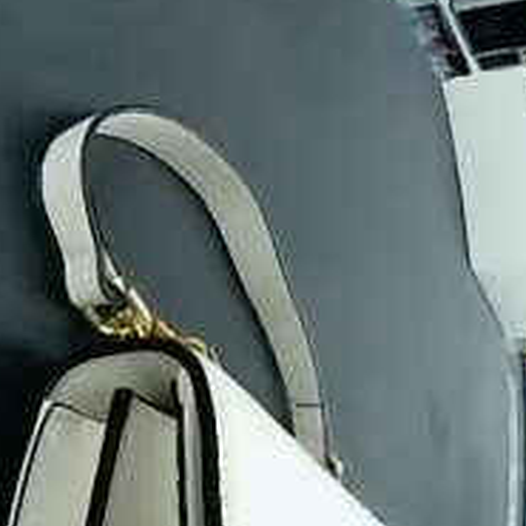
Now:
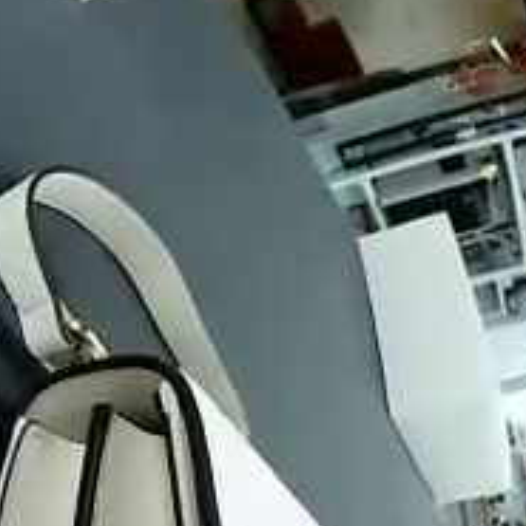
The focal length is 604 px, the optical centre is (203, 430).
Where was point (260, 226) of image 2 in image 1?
[361, 116]
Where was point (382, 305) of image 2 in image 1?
[467, 159]
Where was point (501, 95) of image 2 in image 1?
out of view
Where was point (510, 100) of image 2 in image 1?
out of view
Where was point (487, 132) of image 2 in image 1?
out of view
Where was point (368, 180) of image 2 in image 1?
out of view
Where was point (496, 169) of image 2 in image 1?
out of view
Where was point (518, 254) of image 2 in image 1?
out of view
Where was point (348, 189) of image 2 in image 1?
out of view
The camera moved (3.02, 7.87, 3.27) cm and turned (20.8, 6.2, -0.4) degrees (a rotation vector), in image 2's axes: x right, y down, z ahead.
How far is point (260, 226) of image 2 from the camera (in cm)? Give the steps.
Match in image 1: (361, 116)
Lens distortion: too large to triangulate
Depth ≈ 44.3 cm
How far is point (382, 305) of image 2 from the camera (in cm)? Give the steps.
Match in image 1: (467, 159)
Lens distortion: too large to triangulate
Depth ≈ 80.5 cm
